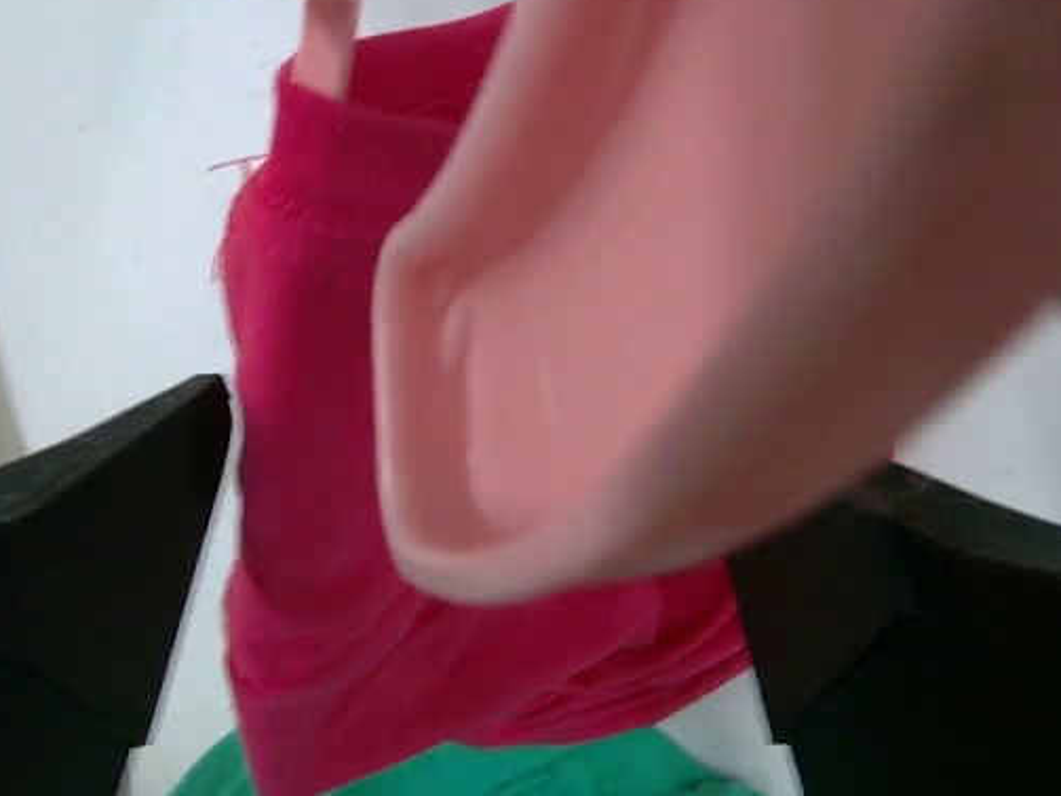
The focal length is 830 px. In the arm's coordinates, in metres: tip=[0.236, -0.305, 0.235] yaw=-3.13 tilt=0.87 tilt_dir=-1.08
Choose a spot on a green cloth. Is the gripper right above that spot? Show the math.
Green cloth: pixel (640, 763)
Where the gripper would land: (731, 271)
Gap right in the picture ≈ -0.033 m
Gap up in the picture ≈ -0.239 m
Picture right, in the arm's axes = (cos(yaw), sin(yaw)) = (cos(-3.13), sin(-3.13)) = (-1.000, -0.012)
Picture up, in the arm's axes = (-sin(yaw), cos(yaw)) = (0.012, -1.000)
Move = gap right × picture right + gap up × picture up = -0.033 × (-1.000, -0.012) + (-0.239) × (0.012, -1.000) = (0.030, 0.239) m
New position = tip + move = (0.236, -0.305) + (0.030, 0.239) = (0.266, -0.066) m
Distance to move = √(0.030² + 0.239²) = 0.241 m
Lined up (within 0.02 m)? 0.241 ≥ 0.02, so no
